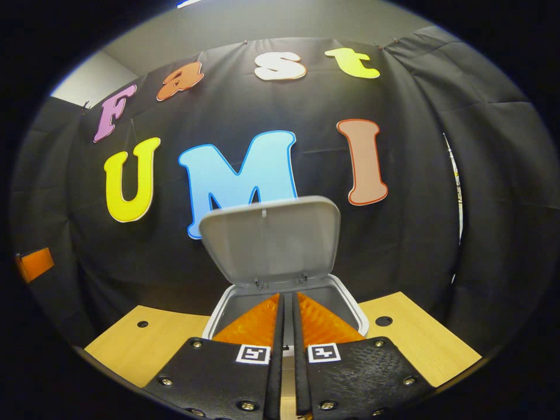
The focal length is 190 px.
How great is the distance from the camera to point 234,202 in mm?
464

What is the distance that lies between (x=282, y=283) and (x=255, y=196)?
0.26 m

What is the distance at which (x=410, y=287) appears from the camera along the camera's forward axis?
1.634 feet

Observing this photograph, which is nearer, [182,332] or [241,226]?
[241,226]

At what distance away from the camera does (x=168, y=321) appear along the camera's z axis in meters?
0.46

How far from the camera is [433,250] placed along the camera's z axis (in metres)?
0.46

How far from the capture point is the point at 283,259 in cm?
26.3

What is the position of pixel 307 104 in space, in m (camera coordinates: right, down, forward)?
(0.080, -0.359, 0.471)

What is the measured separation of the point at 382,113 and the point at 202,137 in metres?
0.58

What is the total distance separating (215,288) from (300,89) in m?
0.75

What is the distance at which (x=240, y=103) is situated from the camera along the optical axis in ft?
1.54

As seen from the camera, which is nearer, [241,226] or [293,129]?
[241,226]

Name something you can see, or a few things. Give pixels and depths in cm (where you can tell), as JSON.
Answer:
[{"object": "lid", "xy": [270, 240], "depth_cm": 23.9}, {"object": "wooden desktop", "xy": [413, 338]}, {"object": "bin", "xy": [353, 310], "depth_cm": 19.0}]

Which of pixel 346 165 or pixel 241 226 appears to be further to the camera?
pixel 346 165

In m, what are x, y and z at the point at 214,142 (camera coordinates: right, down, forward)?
(-0.184, -0.217, 0.470)

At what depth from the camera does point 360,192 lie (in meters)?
0.49

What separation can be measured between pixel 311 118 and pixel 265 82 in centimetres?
22.0

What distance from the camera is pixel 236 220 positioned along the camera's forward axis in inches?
8.54
